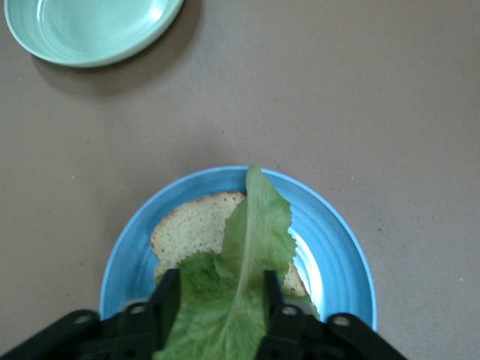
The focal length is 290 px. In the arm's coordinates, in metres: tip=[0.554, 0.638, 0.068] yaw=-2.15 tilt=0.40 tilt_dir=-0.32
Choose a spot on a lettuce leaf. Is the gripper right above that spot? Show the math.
Lettuce leaf: at (219, 324)
Going straight down, the gripper lands at: (232, 282)
Error right in the image ≈ -0.009 m
Error up in the image ≈ -0.027 m
Image right, in the arm's axes = (cos(yaw), sin(yaw)) = (cos(-2.15), sin(-2.15)) = (-0.547, -0.837)
Image up, in the arm's axes = (-sin(yaw), cos(yaw)) = (0.837, -0.547)
Move = error right · image right + error up · image up = -0.009 · (-0.547, -0.837) + (-0.027) · (0.837, -0.547) = (-0.018, 0.022) m
Target = tip + move = (0.554, 0.638) + (-0.018, 0.022) = (0.536, 0.660) m
Length of the move = √((-0.018)² + 0.022²) = 0.028 m
Lined up (within 0.02 m)? 0.028 ≥ 0.02, so no
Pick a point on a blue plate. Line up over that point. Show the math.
Blue plate: at (331, 262)
Going straight down, the gripper lands at: (232, 282)
Error right in the image ≈ 0.073 m
Error up in the image ≈ 0.012 m
Image right, in the arm's axes = (cos(yaw), sin(yaw)) = (cos(-2.15), sin(-2.15)) = (-0.547, -0.837)
Image up, in the arm's axes = (-sin(yaw), cos(yaw)) = (0.837, -0.547)
Move = error right · image right + error up · image up = 0.073 · (-0.547, -0.837) + 0.012 · (0.837, -0.547) = (-0.030, -0.068) m
Target = tip + move = (0.554, 0.638) + (-0.030, -0.068) = (0.524, 0.570) m
Length of the move = √((-0.030)² + (-0.068)²) = 0.074 m
Lined up before moving (within 0.02 m)? 0.074 ≥ 0.02, so no
